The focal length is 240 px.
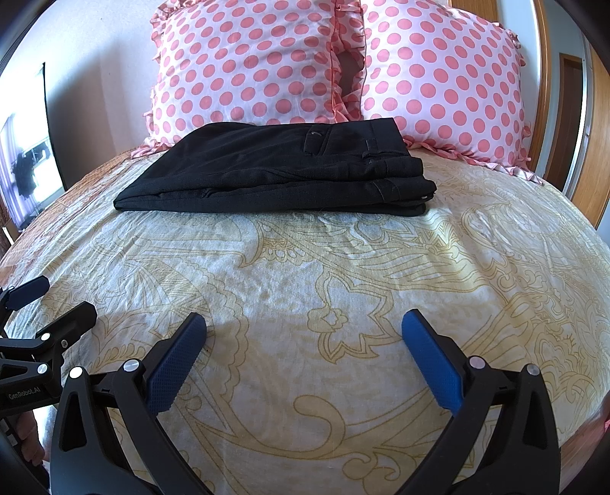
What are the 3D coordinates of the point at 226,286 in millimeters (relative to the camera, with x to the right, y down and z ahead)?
(-47, 23, 135)

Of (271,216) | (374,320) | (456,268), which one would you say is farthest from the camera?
(271,216)

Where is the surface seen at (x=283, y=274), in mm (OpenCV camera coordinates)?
(-13, 16, 144)

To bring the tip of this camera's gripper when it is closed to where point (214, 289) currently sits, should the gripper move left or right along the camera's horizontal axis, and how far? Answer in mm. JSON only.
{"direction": "left", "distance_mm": 55}

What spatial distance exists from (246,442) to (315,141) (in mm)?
281

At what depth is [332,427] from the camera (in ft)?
0.252

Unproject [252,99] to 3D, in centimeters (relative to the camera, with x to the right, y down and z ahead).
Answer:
(-9.7, -27.2, 36.1)

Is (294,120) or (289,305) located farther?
(294,120)

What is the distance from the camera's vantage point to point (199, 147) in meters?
0.287

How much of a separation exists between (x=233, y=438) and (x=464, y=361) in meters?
0.097

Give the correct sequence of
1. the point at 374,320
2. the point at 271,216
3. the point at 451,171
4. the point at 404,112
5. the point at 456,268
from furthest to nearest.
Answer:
the point at 404,112
the point at 451,171
the point at 271,216
the point at 456,268
the point at 374,320

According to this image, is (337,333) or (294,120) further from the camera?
(294,120)

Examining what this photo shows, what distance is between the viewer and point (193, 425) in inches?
2.86

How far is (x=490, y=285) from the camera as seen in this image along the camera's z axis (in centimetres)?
12.4

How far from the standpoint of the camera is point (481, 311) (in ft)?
0.368

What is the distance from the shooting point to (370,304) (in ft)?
0.414

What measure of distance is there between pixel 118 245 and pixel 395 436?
0.244 metres

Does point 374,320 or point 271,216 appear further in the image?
point 271,216

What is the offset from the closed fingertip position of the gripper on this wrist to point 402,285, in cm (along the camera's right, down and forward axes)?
(5.9, -1.3, 0.7)

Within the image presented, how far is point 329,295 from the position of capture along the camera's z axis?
0.431ft

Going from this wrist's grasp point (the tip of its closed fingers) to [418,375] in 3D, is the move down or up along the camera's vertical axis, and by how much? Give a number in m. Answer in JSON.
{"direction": "down", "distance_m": 0.025}

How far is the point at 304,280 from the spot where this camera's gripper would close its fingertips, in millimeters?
21

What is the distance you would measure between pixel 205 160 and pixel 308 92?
0.794ft

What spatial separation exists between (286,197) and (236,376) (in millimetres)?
130

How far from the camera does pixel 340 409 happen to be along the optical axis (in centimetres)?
8.3

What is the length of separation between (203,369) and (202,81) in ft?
1.606

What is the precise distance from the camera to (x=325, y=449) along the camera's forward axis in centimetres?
6.9
